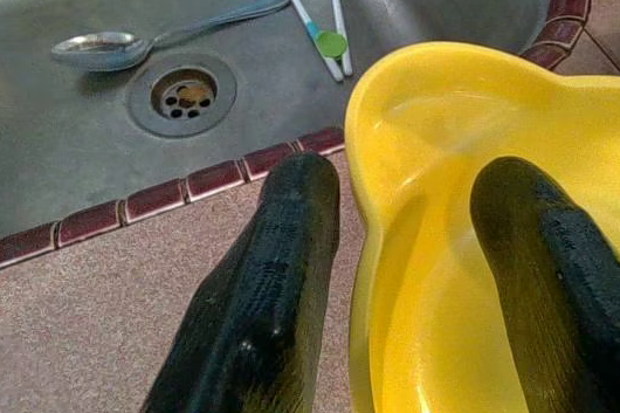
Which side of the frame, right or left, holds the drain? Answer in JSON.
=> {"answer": "left"}
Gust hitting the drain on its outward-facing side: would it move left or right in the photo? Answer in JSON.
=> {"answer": "right"}
